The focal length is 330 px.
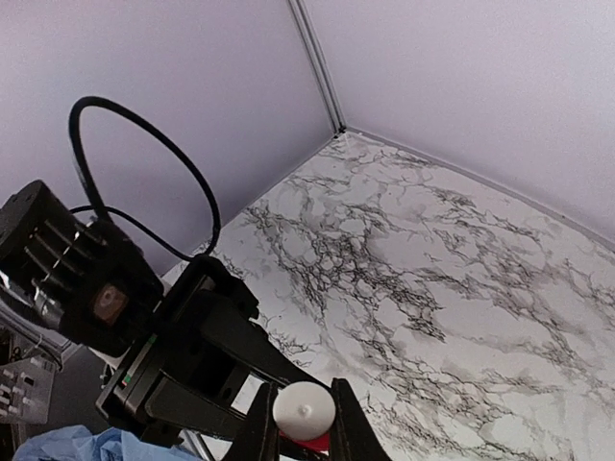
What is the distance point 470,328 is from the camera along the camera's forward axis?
43.3 cm

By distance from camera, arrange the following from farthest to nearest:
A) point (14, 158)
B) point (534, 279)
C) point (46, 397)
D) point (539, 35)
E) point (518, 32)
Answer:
point (46, 397) → point (14, 158) → point (534, 279) → point (518, 32) → point (539, 35)

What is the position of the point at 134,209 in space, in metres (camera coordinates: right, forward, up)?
(-0.372, 0.685, 0.041)

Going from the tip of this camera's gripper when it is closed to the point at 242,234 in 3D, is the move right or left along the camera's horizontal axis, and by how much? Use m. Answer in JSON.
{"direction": "left", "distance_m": 0.129}

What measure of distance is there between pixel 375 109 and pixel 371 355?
593 millimetres

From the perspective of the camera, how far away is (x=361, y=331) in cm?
49.7

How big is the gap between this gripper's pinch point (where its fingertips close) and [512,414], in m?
0.41

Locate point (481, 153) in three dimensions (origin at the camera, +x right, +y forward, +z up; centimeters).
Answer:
(37.3, 59.6, 15.3)

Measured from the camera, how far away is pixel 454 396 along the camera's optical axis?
14.90 inches

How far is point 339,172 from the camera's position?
0.78 m

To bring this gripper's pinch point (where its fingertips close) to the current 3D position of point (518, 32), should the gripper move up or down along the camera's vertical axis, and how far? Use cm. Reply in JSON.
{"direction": "up", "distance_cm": 35.1}

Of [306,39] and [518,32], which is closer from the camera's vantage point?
[518,32]

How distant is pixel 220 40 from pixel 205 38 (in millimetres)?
39

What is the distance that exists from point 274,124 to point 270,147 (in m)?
0.06

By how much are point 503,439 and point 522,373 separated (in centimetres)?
9.7

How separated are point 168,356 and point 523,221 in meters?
0.61

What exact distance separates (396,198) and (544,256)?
1.042 feet

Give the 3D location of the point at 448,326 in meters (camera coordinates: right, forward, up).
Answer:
(0.225, 0.451, -0.148)

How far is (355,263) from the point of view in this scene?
1.934 ft

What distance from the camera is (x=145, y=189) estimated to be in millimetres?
686

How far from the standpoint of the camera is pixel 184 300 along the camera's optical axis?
0.514 feet

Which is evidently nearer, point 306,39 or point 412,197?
point 412,197

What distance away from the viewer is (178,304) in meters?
0.15

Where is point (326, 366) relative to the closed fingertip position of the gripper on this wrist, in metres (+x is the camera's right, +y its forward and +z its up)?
(0.040, 0.384, -0.160)

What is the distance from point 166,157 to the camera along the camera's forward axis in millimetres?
691

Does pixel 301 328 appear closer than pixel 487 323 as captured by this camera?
No

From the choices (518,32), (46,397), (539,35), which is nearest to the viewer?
(539,35)
